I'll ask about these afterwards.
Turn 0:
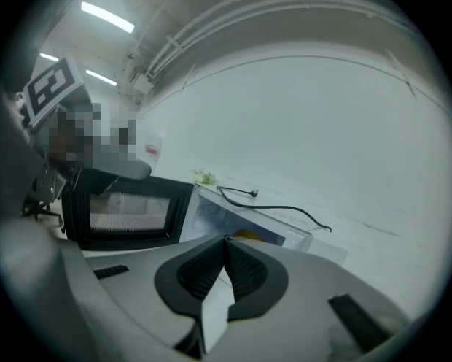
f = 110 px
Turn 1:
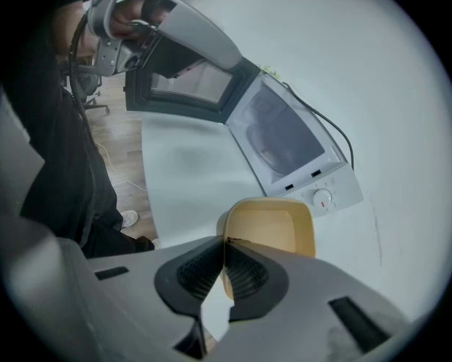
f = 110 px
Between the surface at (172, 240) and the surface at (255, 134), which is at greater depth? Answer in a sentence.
Ranking the surface at (172, 240) and the surface at (255, 134) by depth, the farther comes out as the surface at (255, 134).
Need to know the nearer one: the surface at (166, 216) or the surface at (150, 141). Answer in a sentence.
Of the surface at (166, 216) and the surface at (150, 141), the shallower in depth is the surface at (166, 216).
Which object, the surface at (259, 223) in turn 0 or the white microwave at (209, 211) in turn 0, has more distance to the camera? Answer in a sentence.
For the surface at (259, 223) in turn 0 versus the white microwave at (209, 211) in turn 0, the deeper object is the white microwave at (209, 211) in turn 0.
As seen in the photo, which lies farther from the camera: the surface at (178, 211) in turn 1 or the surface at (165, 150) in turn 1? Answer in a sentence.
Of the surface at (178, 211) in turn 1 and the surface at (165, 150) in turn 1, the more remote from the camera is the surface at (165, 150) in turn 1.
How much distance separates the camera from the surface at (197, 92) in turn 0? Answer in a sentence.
The surface at (197, 92) in turn 0 is at a depth of 111.2 centimetres.
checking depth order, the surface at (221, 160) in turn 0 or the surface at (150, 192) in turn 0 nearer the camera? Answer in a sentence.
When the surface at (221, 160) in turn 0 and the surface at (150, 192) in turn 0 are compared by distance to the camera, the closer is the surface at (150, 192) in turn 0.
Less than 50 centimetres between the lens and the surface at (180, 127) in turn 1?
yes
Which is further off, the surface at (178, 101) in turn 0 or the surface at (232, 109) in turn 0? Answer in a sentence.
Ranking the surface at (178, 101) in turn 0 and the surface at (232, 109) in turn 0 by depth, the farther comes out as the surface at (178, 101) in turn 0.
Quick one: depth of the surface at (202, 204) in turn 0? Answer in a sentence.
The z-distance from the camera to the surface at (202, 204) in turn 0 is 42.0 centimetres.
